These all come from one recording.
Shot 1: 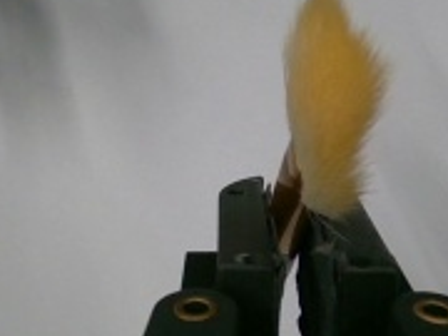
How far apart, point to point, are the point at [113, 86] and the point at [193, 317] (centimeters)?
28.7 cm
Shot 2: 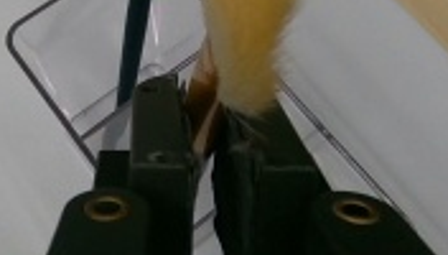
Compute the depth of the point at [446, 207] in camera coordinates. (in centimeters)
27.8 cm
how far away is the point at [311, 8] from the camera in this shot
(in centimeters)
30.3 cm
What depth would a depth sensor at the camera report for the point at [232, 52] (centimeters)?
8.4 cm
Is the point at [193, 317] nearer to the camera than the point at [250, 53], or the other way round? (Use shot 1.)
the point at [193, 317]
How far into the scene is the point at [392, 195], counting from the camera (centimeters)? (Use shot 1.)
28.7 cm
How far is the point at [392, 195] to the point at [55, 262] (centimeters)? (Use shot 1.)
18.3 cm
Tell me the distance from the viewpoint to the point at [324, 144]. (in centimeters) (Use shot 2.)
28.0 cm
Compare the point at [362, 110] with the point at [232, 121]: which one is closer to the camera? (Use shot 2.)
the point at [232, 121]
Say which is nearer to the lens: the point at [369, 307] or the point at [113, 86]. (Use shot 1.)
the point at [369, 307]
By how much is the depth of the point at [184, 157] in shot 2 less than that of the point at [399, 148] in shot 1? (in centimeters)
21.7 cm
